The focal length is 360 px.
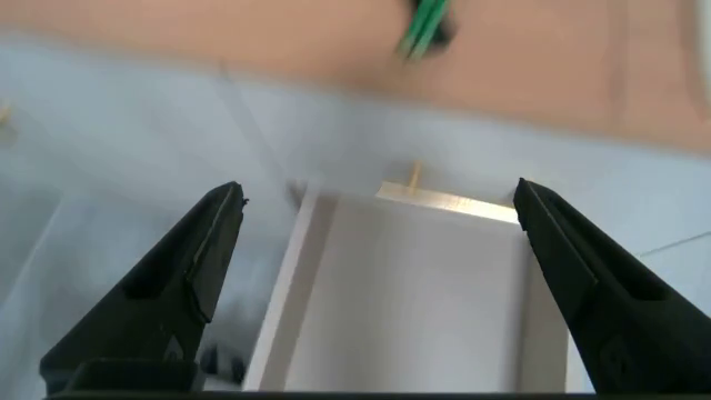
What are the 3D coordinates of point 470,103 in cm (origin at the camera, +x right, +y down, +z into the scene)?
(6.4, -5.3, 20.1)

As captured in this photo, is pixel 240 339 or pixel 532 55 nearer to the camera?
pixel 532 55

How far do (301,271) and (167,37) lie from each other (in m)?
0.265

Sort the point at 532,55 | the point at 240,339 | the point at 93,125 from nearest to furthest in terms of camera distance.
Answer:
1. the point at 532,55
2. the point at 93,125
3. the point at 240,339

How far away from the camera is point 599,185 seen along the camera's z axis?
9.52 inches

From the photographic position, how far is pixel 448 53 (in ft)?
0.698

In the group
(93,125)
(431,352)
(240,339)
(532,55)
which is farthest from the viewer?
(240,339)

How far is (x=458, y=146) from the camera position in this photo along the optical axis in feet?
0.779

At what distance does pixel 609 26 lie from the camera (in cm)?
21.5

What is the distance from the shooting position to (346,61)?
218mm

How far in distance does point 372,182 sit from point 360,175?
0.63 inches

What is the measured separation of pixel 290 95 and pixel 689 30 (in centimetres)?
23.8

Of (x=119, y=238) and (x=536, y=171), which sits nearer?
(x=536, y=171)

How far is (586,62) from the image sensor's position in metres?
0.206

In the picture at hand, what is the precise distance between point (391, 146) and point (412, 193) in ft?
0.272

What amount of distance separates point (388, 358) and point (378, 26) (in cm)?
43.4

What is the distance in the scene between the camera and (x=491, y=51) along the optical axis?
21.2 cm

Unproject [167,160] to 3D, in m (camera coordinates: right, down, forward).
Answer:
(-0.201, -0.041, 0.388)

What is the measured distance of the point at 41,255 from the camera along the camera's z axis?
1022 millimetres

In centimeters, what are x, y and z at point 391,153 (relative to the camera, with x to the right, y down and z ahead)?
(2.7, -3.3, 26.7)

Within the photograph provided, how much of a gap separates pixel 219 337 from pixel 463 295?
0.687 meters

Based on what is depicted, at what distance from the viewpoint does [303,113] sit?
243 mm
